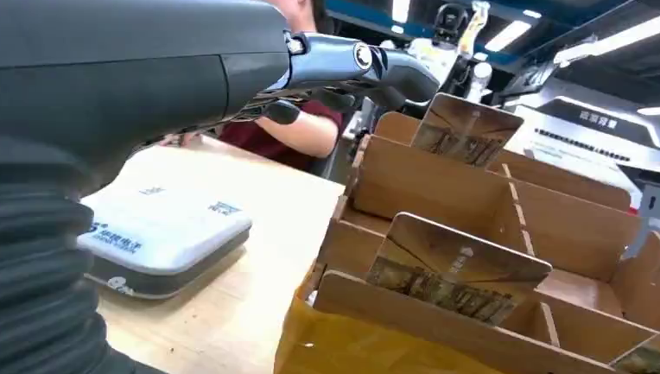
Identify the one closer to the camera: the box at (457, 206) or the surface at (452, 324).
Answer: The surface at (452, 324)
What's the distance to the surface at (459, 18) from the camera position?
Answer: Around 2209 millimetres
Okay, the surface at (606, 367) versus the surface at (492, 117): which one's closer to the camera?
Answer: The surface at (606, 367)
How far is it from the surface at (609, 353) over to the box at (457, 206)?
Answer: Around 109 millimetres
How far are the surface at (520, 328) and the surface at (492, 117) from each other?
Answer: Around 110 millimetres
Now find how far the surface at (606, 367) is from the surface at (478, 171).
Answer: Around 126 millimetres
